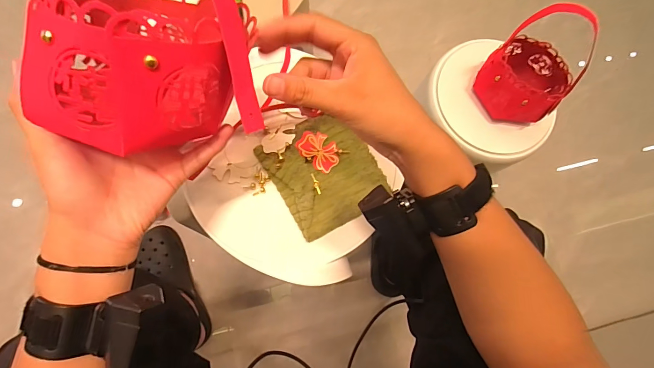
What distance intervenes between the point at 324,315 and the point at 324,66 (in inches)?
25.39

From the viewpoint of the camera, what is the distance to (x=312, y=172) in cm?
40.2

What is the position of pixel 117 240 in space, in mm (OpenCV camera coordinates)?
(-148, 40, 249)

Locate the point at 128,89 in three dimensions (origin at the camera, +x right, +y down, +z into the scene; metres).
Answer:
(-0.109, -0.052, 0.192)

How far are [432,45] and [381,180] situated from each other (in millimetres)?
669

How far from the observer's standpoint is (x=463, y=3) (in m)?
0.99

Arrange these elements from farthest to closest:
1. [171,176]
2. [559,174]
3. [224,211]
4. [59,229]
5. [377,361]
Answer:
[559,174]
[377,361]
[224,211]
[171,176]
[59,229]

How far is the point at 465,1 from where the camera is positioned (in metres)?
0.99

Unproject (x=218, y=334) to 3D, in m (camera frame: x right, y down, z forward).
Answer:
(-0.232, 0.321, 0.758)

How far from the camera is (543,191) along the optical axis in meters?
0.93

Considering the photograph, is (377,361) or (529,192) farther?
(529,192)

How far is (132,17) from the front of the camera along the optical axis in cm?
18.0

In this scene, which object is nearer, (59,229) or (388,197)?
(59,229)

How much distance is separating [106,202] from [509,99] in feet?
1.76

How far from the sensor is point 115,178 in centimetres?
25.7

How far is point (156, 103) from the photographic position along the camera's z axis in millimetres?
206

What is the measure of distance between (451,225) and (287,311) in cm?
60.7

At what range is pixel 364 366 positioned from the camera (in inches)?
31.10

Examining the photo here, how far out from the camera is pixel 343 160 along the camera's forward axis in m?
0.41

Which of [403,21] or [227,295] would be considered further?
[403,21]

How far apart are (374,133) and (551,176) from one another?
87.5 cm

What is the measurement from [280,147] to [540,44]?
43.0 centimetres

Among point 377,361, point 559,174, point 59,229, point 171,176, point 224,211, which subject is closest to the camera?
point 59,229
